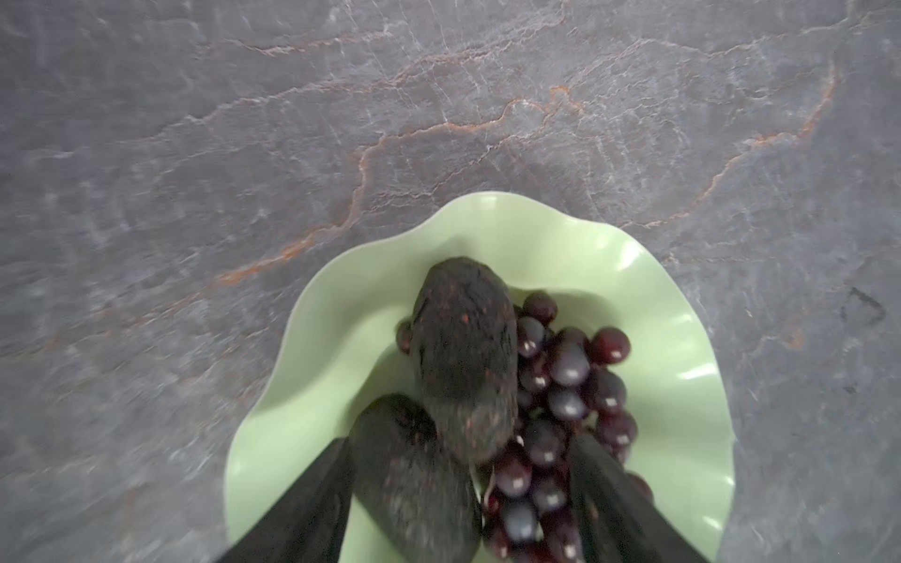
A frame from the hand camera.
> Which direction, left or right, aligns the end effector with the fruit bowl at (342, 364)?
Left.
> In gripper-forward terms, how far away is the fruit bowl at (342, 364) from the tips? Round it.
Approx. 2 inches.
